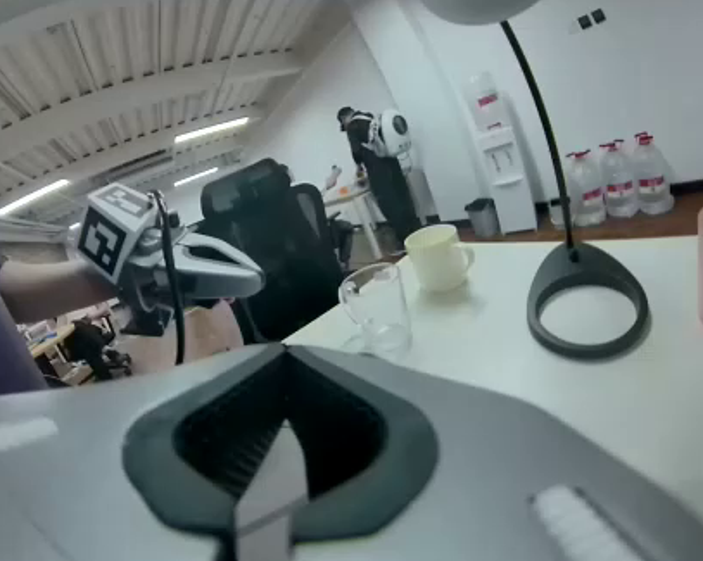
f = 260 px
The camera is separated from the spot at pixel (107,104) by 1.57 meters.
As far as I can tell, the spot at pixel (496,354) is 0.29 meters from the camera.
From the cream mug at (437,256) to the spot at pixel (291,52) it is 3.81 meters.
A straight line from the spot at pixel (82,69) to the spot at pixel (434,56) would be 3.38 meters long.
From where the picture was taken, the cream mug at (437,256) is about 0.41 meters away.
